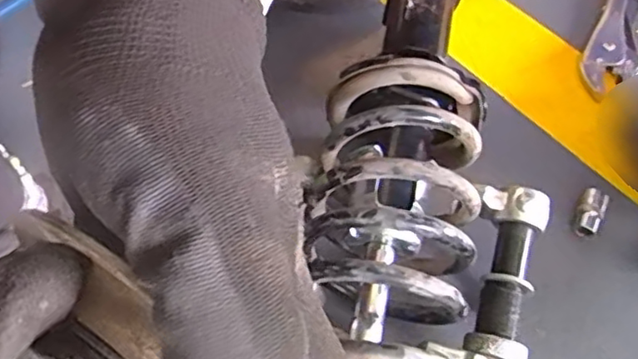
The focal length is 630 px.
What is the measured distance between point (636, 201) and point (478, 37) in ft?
0.731

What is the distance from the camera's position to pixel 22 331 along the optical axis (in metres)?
0.151

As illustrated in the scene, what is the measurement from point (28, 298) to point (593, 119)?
1.761 feet

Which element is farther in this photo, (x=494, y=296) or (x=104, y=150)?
(x=494, y=296)

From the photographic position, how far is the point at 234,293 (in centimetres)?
11.3

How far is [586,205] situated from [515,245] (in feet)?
0.398

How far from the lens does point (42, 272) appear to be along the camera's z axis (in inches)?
6.00

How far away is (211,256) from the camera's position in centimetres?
11.4

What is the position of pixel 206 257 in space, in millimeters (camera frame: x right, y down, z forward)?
(-20, 14, 114)

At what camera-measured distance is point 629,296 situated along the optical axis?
502mm

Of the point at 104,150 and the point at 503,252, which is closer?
the point at 104,150

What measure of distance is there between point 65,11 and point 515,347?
352 millimetres

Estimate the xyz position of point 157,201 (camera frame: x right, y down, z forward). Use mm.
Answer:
(-30, 4, 117)

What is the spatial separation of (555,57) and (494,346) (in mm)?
342

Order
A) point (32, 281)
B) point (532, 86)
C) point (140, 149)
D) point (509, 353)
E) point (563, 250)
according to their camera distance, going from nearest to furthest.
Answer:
1. point (140, 149)
2. point (32, 281)
3. point (509, 353)
4. point (563, 250)
5. point (532, 86)

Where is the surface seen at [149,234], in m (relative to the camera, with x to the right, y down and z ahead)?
(-0.032, 0.010, 0.118)

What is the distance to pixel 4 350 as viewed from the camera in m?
0.151

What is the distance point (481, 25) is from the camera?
645 millimetres

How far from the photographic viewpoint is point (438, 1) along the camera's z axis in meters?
0.533

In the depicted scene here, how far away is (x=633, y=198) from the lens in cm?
53.2

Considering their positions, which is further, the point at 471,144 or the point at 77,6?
the point at 471,144

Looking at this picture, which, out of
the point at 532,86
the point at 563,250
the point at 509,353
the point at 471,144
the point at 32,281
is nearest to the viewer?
the point at 32,281

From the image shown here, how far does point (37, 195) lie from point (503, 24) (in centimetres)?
47.4
